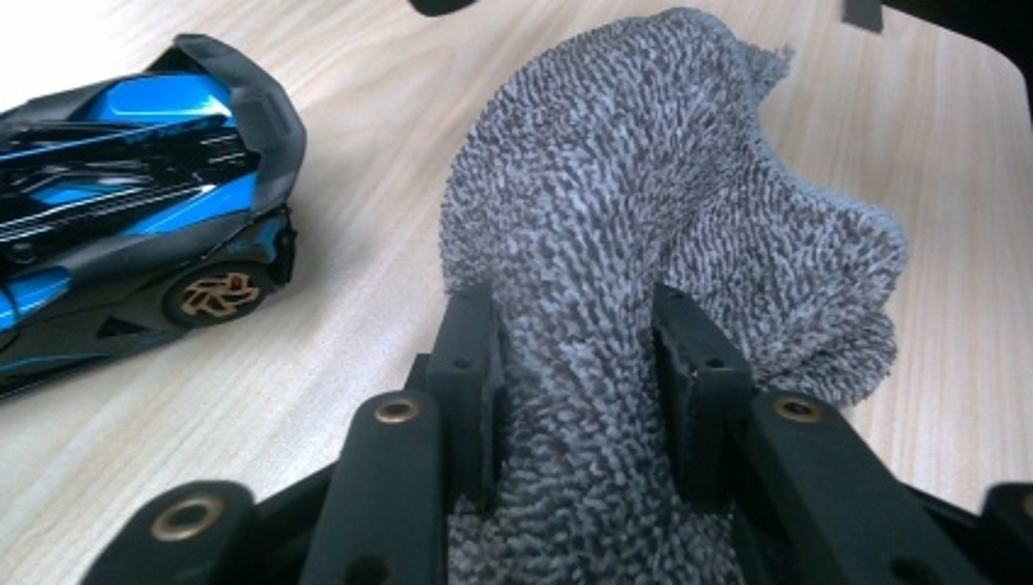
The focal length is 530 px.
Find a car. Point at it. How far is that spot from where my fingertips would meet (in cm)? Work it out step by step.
Where the fingertips would meet: at (564, 323), depth ≈ 11.2 cm
Car: at (152, 157), depth ≈ 12.0 cm
Ahead = object depth − fingertip depth = 12.0 − 11.2 = 0.8 cm
Right of the fingertips ≈ -9.4 cm
Down from the fingertips ≈ -3.7 cm
Distance = √(ahead² + right² + down²) = √(0.8² + (-9.4)² + (-3.7)²) = 10.1 cm
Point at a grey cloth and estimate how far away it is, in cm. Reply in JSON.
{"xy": [622, 188], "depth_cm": 8.9}
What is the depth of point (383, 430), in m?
0.065
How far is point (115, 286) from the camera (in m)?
0.107
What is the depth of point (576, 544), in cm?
7.1
